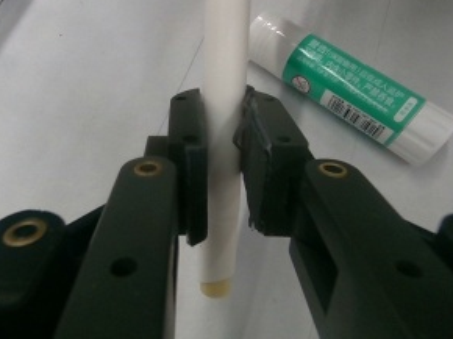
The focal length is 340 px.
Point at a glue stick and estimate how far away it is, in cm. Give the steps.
Location: (383, 108)
Endpoints: (332, 111), (361, 63)
Size in pixels = √((361 - 332)² + (111 - 63)²) = 56 px
True size ≈ 2.3 cm
Distance = focal length × true size / size in pixels = 340 × 2.3 / 56 = 14.0 cm
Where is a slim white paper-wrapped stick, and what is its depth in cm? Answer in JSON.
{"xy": [222, 97], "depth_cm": 9.1}
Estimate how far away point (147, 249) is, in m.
0.055
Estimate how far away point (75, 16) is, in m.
0.213
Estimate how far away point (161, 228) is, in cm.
5.9
